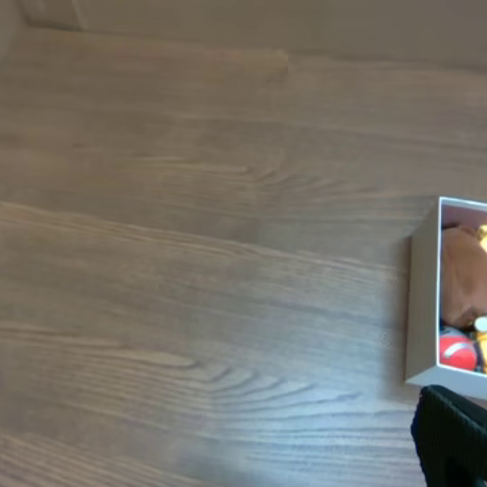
The depth of the red ball is four hundred forty-two millimetres.
In the left-right direction, the red ball is displaced from the claw by two hundred fifty-nine millimetres right.
